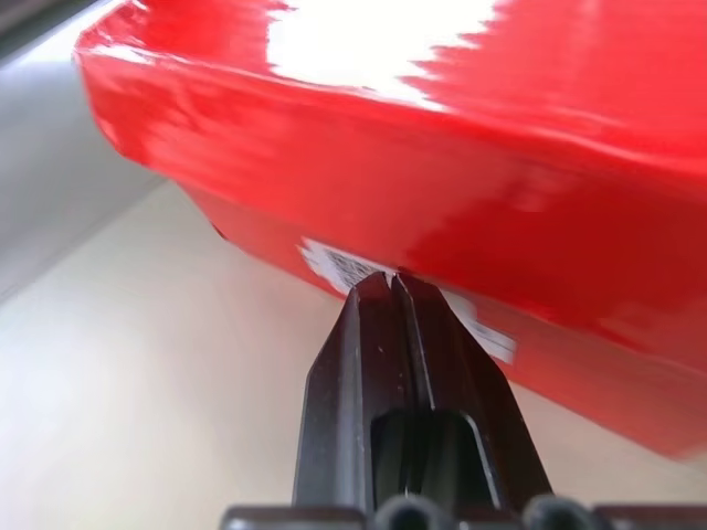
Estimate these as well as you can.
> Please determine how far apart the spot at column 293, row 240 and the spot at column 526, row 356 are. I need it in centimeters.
Around 7 centimeters
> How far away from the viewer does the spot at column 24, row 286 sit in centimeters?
Around 18 centimeters
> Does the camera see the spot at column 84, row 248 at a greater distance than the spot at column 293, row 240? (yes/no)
Yes
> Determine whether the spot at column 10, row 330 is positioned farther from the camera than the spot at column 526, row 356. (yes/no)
Yes
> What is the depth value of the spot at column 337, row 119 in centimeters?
Around 7 centimeters
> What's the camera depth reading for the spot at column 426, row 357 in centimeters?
Around 7 centimeters
